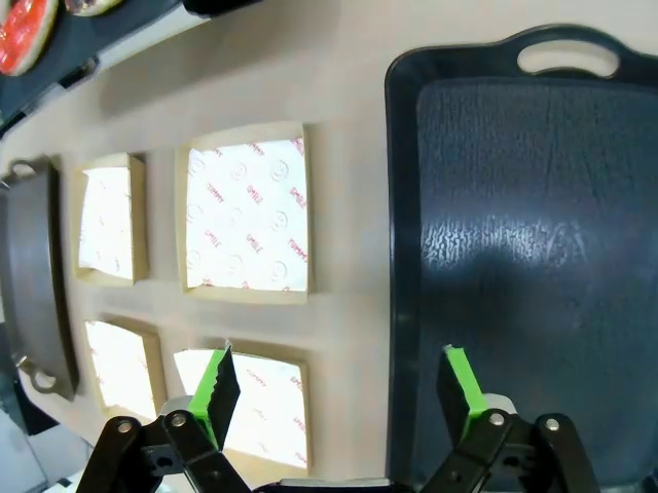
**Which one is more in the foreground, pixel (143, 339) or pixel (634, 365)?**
Going with pixel (634, 365).

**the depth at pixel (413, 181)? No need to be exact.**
Close to 269 millimeters.

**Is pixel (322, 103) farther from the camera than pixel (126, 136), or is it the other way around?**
That's pixel (126, 136).

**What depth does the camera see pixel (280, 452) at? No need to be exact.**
347 millimeters or so.

